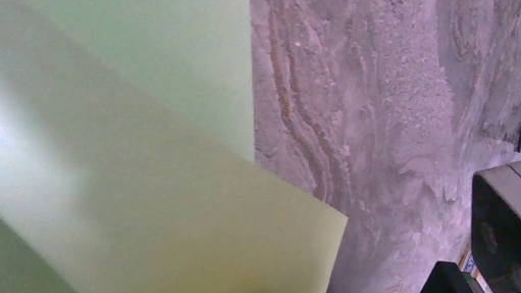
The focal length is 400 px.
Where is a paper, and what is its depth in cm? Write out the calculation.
Position in the image: (169, 231)
Endpoints: (64, 277), (174, 115)
Size in pixels = sqrt((174 - 64)**2 + (277 - 115)**2) = 196 px
Physical size ~ 3.7 cm
Distance from the camera = focal length * physical size / size in pixels = 400 * 3.7 / 196 = 7.6 cm
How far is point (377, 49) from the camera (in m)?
0.145
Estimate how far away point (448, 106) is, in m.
0.222
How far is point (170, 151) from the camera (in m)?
0.074
